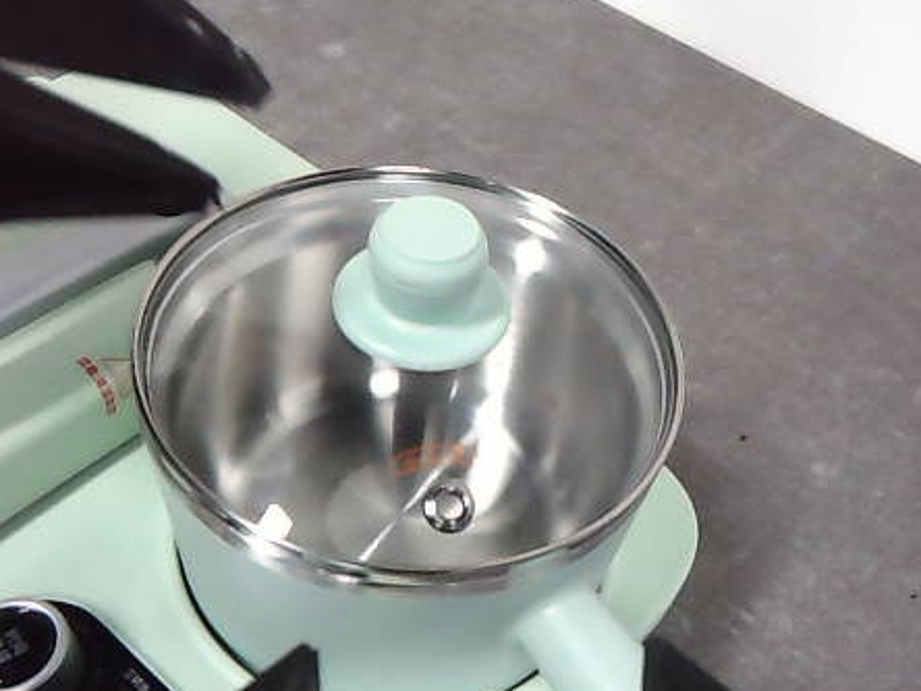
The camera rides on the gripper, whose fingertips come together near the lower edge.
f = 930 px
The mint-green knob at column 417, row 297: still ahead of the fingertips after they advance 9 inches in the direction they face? No.
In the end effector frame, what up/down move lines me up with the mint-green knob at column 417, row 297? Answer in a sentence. Measured in the wrist cam image, the mint-green knob at column 417, row 297's vertical distance from the end effector's aim line is 0.8 inches up.
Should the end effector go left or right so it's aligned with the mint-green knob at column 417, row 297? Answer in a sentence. To bring the tool in line with the mint-green knob at column 417, row 297, nudge it left.
